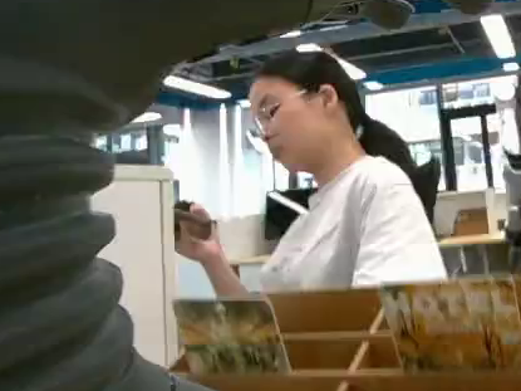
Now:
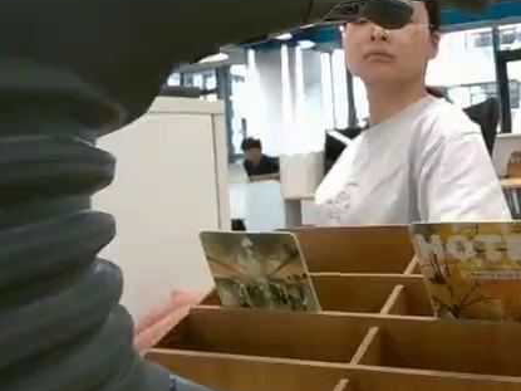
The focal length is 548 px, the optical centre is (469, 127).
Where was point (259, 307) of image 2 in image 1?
[229, 372]
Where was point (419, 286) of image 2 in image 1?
[386, 341]
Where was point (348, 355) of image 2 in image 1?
out of view
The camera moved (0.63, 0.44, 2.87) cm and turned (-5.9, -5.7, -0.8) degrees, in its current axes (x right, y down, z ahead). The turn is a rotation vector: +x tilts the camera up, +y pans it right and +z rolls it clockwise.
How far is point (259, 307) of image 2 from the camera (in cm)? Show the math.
In image 1: (229, 372)
Lens distortion: small
Corrected for the turn = (229, 372) rotated by (5.9, 5.7, 0.8) degrees = (296, 297)
Shift in x = 296 − 259 = 37 px
Pixels from centre = 296 − 469 = -173 px
Depth = (focal length × move right − pixels from centre × move ahead) / shift = (548 × 0.63 − (-173) × 2.87) / 37 = (345.24 − (-496.51)) / 37 = 841.75 / 37 = 22.8 cm
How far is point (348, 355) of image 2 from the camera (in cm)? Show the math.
In image 1: out of view, so can't triangulate
Depth ≈ 20.9 cm
